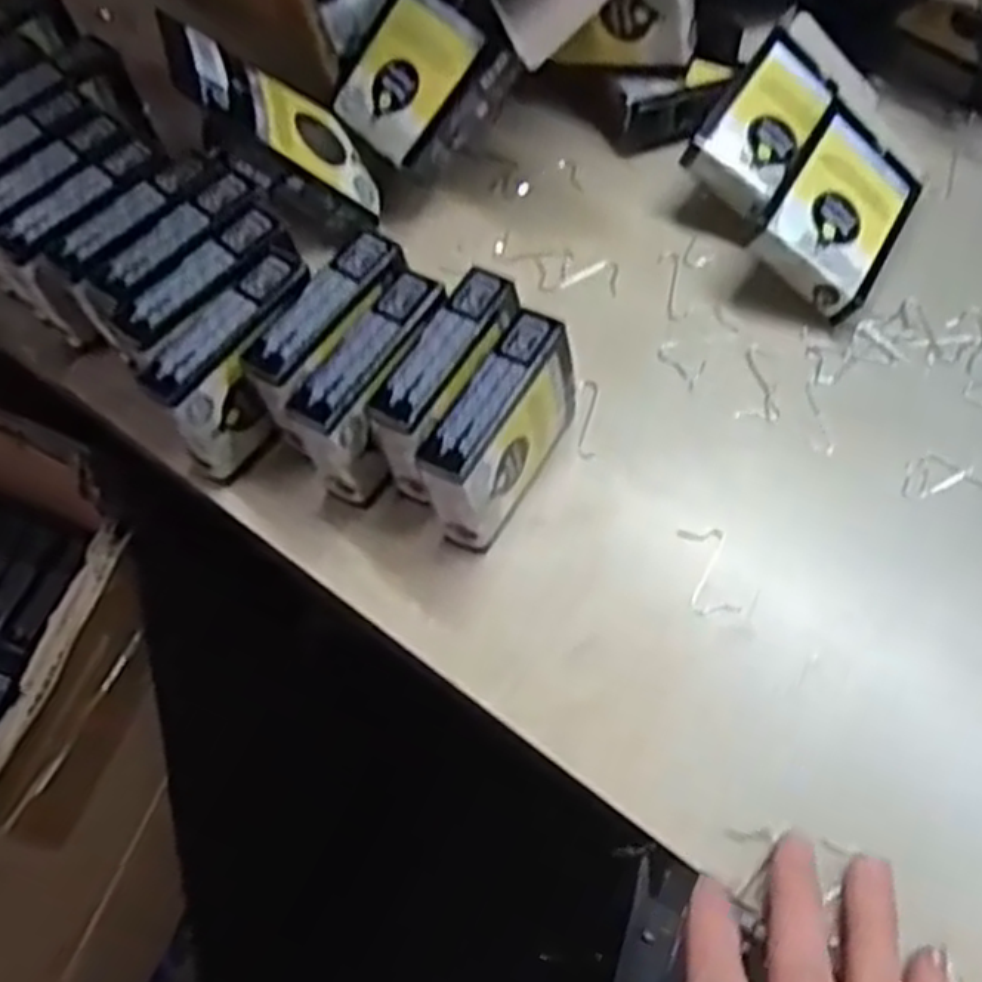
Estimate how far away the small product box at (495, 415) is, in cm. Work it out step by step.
Edge pixels: (566, 328), (437, 522)
Real span ≈ 8.5 cm
Apparent span = √((566 − 437)² + (522 − 328)²) = 233 px
Focal length ≈ 1010 px
Depth = focal length × real span ÷ apparent span = 1010 × 8.5 ÷ 233 = 36.8 cm
